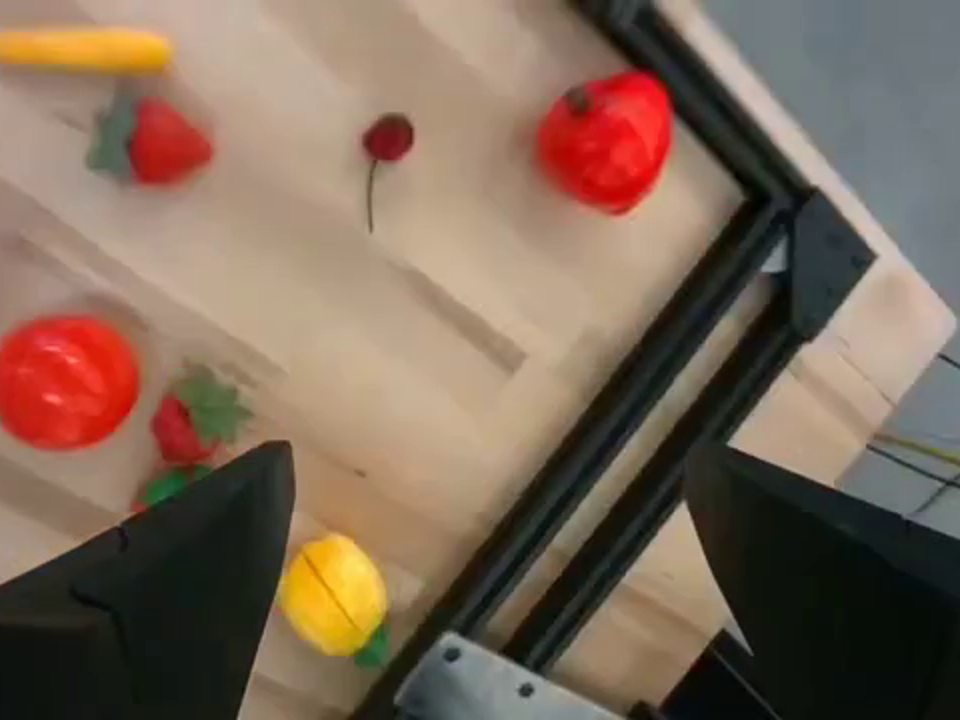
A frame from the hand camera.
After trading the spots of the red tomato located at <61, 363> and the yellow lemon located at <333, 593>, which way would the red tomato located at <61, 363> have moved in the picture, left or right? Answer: Right.
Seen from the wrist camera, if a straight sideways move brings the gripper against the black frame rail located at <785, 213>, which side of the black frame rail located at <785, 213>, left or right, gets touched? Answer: Left.
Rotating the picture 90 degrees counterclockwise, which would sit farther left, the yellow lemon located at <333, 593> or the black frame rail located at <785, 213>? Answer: The black frame rail.
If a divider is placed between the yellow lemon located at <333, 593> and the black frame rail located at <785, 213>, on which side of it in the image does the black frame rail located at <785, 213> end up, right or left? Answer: Right.
